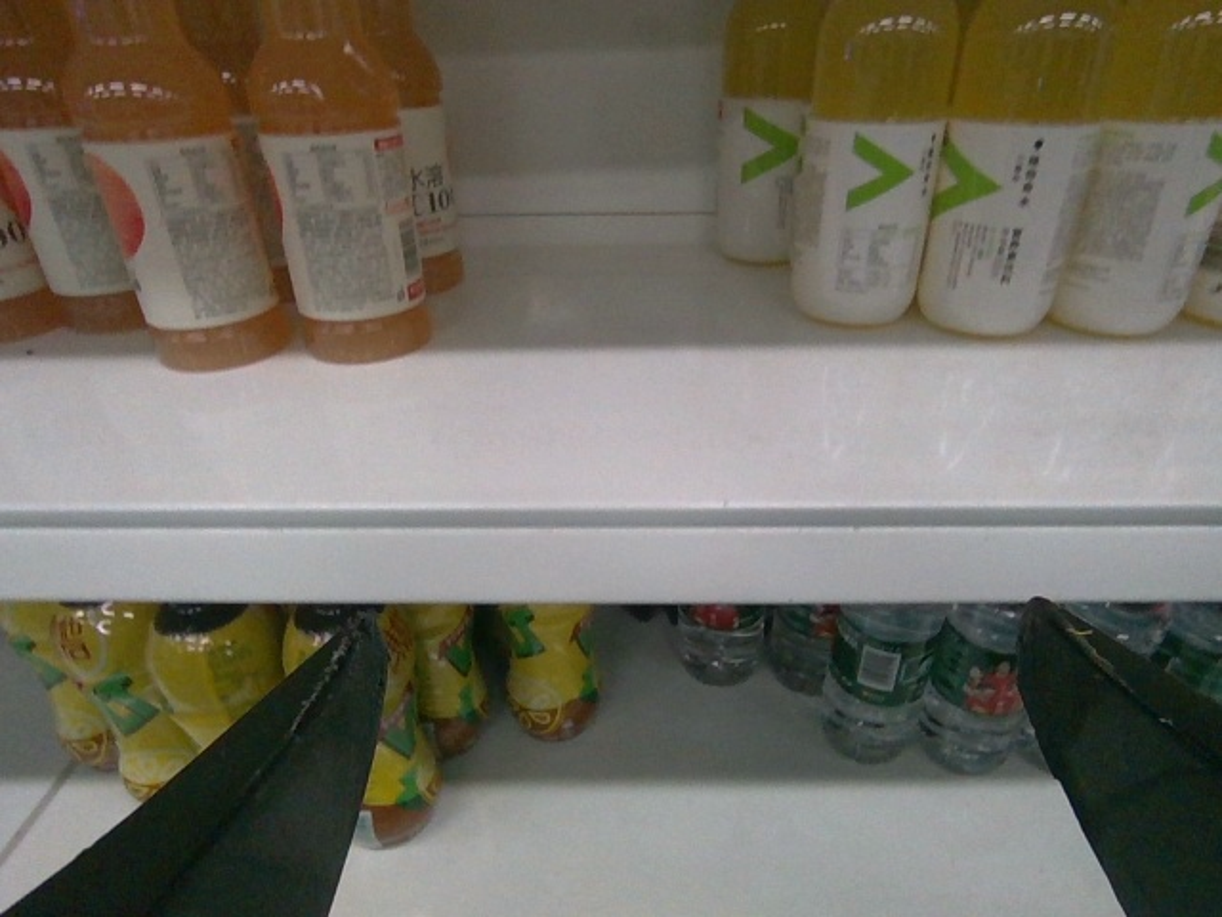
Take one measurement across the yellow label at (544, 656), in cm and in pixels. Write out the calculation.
Real size ≈ 5.1 cm
Edges: (510, 660), (588, 653)
Size in pixels = sqrt((588 - 510)^2 + (660 - 653)^2) = 78 px
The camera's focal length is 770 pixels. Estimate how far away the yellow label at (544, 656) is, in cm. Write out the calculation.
Depth = focal length * real size / size in pixels = 770 * 5.1 / 78 = 50.3 cm
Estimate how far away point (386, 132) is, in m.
0.336
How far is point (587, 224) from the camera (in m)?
0.543
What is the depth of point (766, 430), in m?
0.315
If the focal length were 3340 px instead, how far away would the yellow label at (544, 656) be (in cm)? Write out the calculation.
Depth = focal length * real size / size in pixels = 3340 * 5.1 / 78 = 218.4 cm
